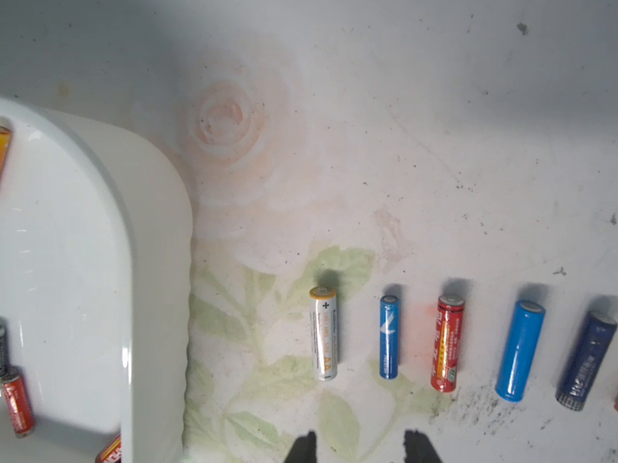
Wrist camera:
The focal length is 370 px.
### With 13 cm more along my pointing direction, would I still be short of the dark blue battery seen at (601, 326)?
No.

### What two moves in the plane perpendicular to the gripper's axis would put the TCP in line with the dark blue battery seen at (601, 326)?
Shift 11.9 cm right and 2.5 cm down.

